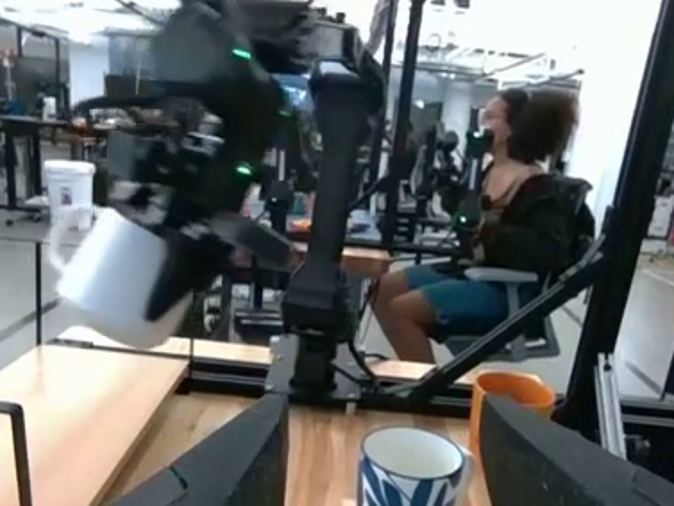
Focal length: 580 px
| L/R of the white mug seen at x=124, y=276 w.r.t. gripper | left |
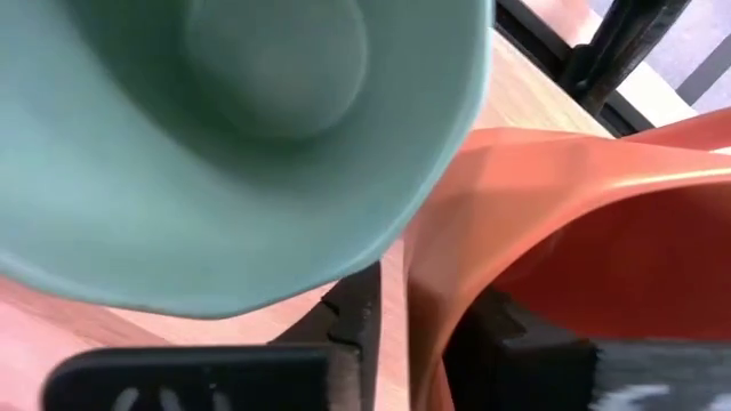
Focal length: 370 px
| L/R of the teal mug seen at x=229, y=136 w.r.t. gripper | left |
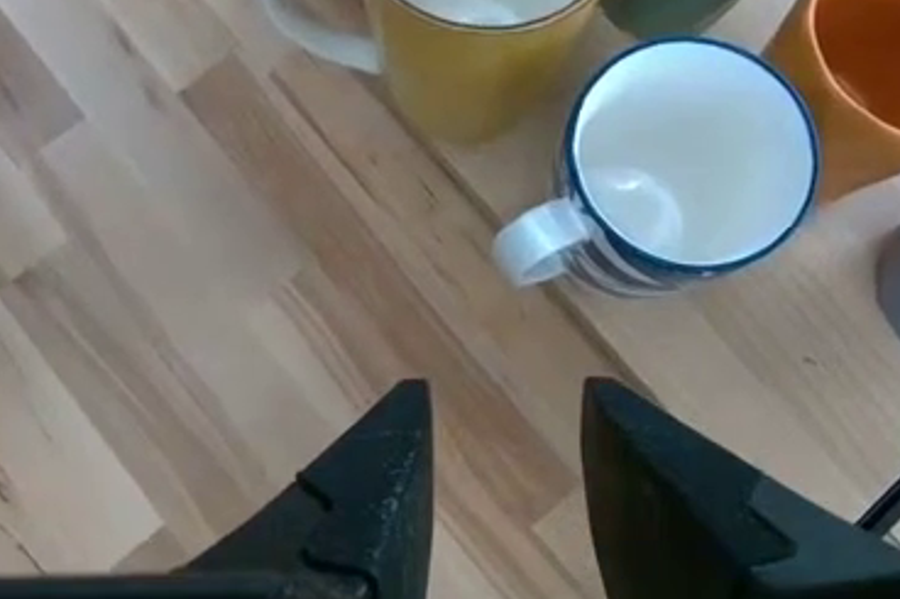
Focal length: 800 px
| L/R of the white blue-rimmed mug seen at x=690, y=155 w.r.t. gripper | right |
